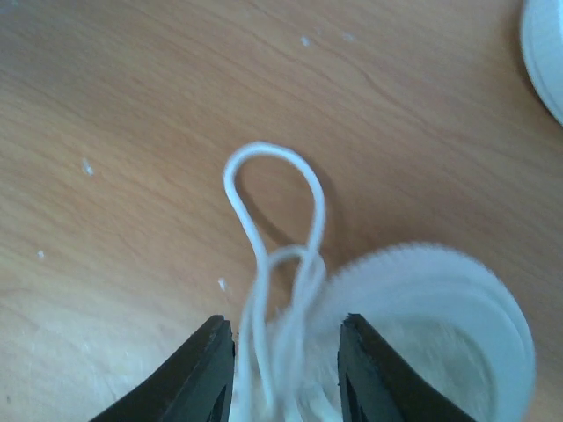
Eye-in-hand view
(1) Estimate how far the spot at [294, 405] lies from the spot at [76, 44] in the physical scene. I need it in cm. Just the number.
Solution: 21.3
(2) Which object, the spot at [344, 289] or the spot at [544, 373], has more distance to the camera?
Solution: spot at [544, 373]
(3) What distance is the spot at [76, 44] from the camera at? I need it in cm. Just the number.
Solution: 18.9
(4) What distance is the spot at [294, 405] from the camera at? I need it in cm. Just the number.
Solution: 13.0
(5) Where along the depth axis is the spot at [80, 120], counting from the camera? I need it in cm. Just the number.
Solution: 18.4
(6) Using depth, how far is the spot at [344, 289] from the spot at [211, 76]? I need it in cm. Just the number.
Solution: 13.3
